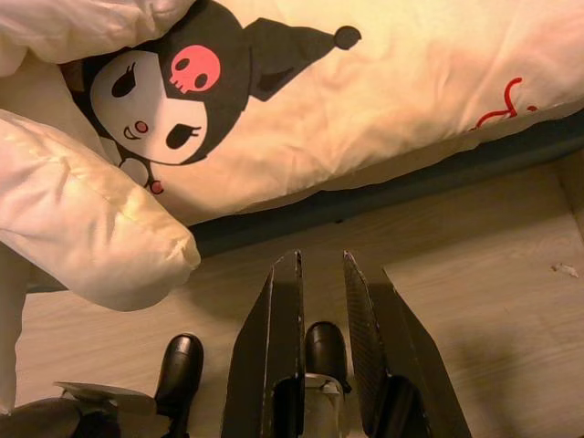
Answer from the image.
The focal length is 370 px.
Measured from the camera, the spot at [184, 109] is 0.286 metres away.
Measured from the camera, the spot at [103, 349] is 0.724 metres away.
Of the spot at [241, 379] and the spot at [53, 110], the shallower in depth is the spot at [241, 379].
The camera sees the spot at [459, 117] at a depth of 0.277 metres.
Between the spot at [61, 200] and the spot at [416, 151], the lens is nearest to the spot at [61, 200].
